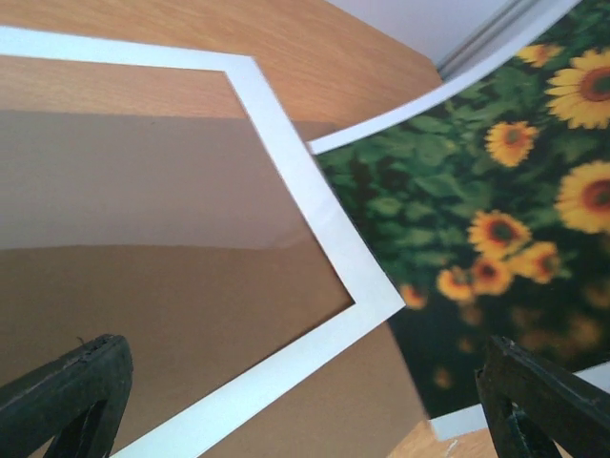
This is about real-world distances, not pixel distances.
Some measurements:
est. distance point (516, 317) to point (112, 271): 297 mm
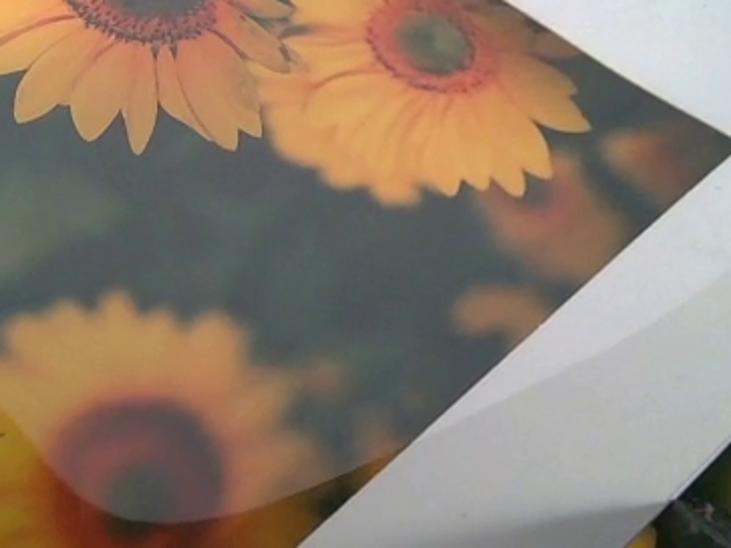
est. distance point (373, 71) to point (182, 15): 36 mm
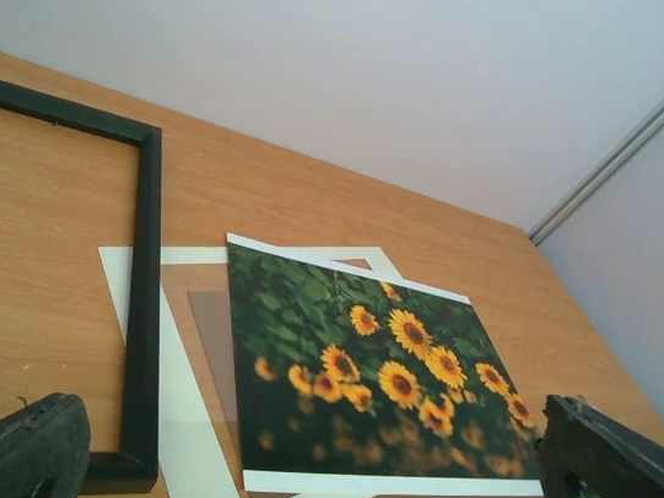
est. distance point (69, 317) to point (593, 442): 410 mm
